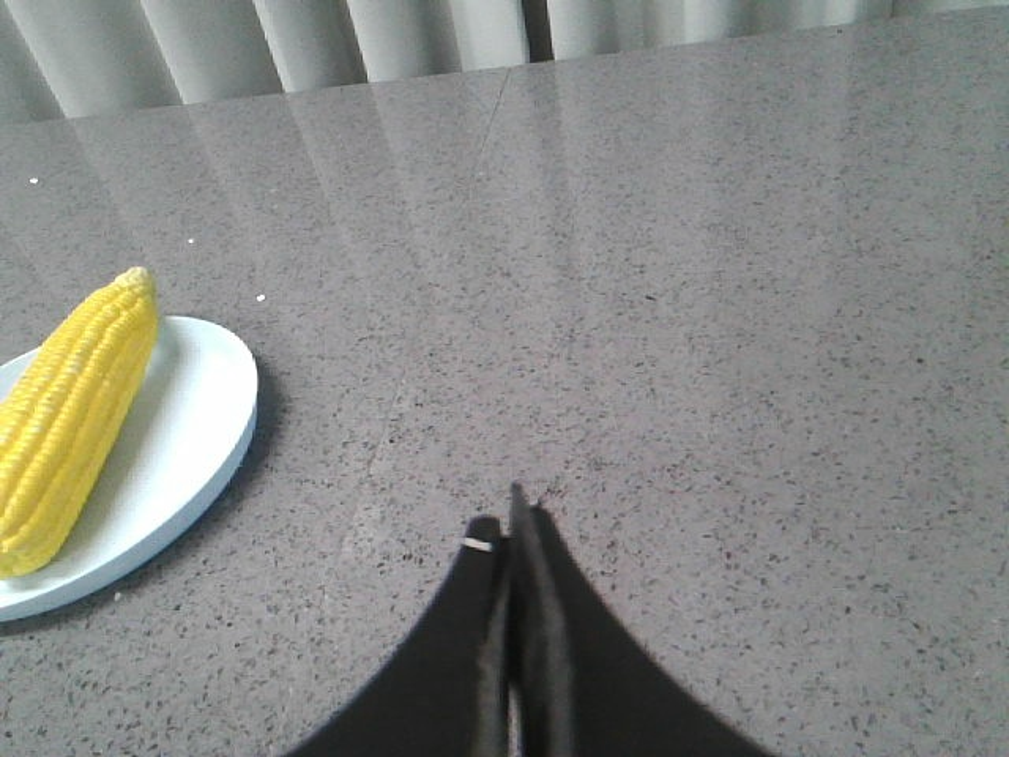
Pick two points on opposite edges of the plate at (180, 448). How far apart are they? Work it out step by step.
Physical size: about 14.6 cm
Opposite edges: (71, 601), (234, 337)
Size in the image = sqrt((234 - 71)^2 + (601 - 337)^2) = 310 px
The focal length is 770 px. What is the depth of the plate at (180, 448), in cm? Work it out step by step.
Depth = focal length * physical size / size in the image = 770 * 14.6 / 310 = 36.3 cm
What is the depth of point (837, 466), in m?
0.302
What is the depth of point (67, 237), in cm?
58.3
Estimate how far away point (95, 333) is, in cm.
37.7
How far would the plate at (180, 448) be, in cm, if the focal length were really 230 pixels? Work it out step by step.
Depth = focal length * physical size / size in the image = 230 * 14.6 / 310 = 10.8 cm
